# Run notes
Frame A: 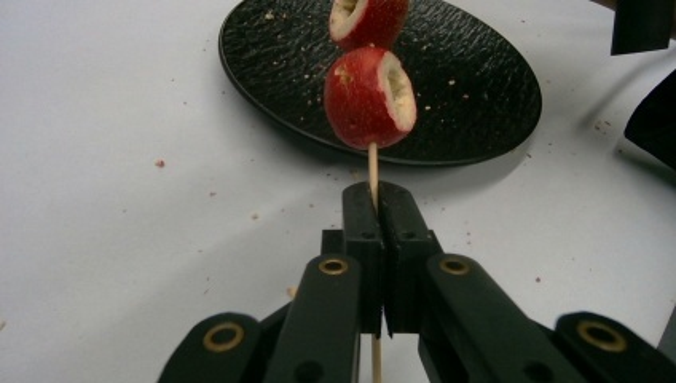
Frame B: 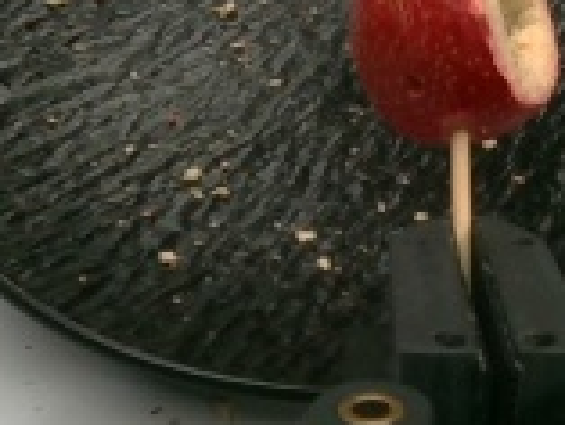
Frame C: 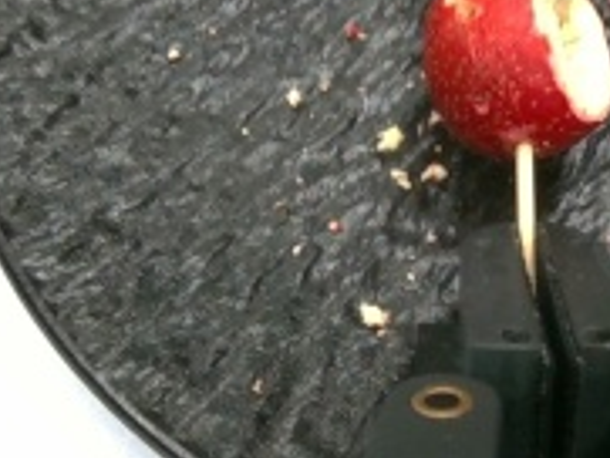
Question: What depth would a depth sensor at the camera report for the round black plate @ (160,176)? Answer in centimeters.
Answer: 12.0 cm

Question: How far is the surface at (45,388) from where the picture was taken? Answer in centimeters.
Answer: 12.7 cm

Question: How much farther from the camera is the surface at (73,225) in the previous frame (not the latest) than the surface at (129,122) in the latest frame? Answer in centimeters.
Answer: 6.0 cm

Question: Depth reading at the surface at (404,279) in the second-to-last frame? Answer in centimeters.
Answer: 9.0 cm

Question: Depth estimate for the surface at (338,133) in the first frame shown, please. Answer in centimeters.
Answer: 10.0 cm

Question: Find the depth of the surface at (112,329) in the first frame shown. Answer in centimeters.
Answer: 12.2 cm

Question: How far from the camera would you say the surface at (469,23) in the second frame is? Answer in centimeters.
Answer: 8.9 cm

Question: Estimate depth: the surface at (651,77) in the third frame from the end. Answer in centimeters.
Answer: 30.8 cm

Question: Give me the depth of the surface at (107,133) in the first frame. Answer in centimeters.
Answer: 17.7 cm

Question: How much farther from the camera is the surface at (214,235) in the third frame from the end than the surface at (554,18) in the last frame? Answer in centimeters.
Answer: 6.2 cm

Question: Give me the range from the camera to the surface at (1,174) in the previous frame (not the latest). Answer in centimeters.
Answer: 19.0 cm

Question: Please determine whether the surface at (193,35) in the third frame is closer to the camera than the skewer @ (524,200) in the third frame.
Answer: No

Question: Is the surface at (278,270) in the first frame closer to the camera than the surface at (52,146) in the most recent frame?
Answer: No

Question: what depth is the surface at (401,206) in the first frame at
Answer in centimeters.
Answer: 9.1 cm

